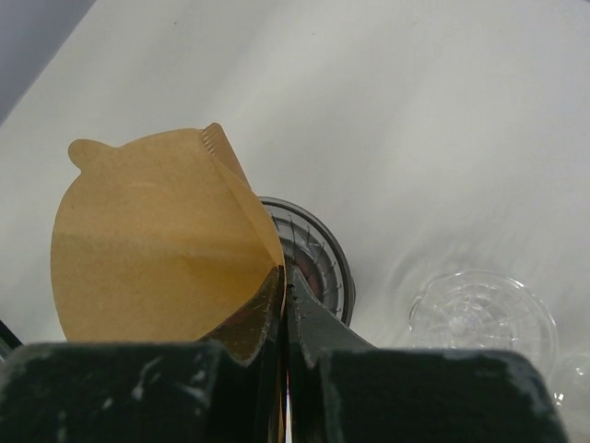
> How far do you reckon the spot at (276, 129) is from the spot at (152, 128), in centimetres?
17 centimetres.
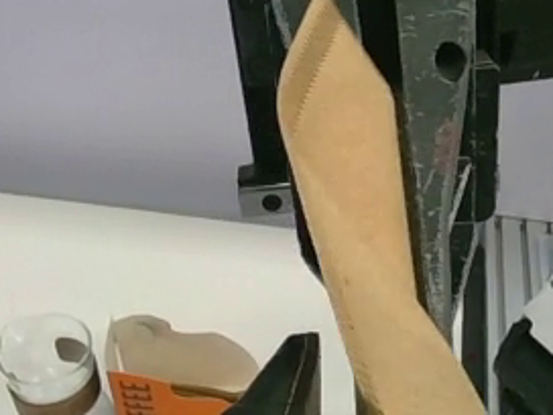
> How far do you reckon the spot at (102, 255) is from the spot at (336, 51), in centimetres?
77 centimetres.
